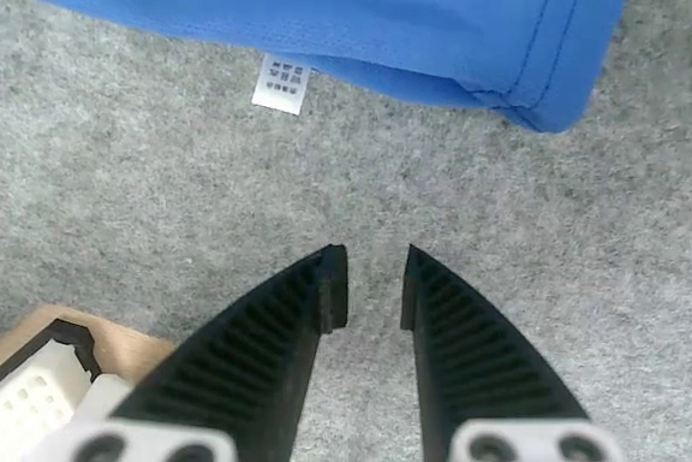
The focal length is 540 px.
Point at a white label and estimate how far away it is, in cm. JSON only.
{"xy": [280, 83], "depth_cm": 14.9}
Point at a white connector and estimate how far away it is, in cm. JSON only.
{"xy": [30, 390], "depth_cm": 21.7}
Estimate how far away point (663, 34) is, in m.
0.164
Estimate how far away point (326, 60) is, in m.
0.148
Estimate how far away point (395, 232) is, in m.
0.197
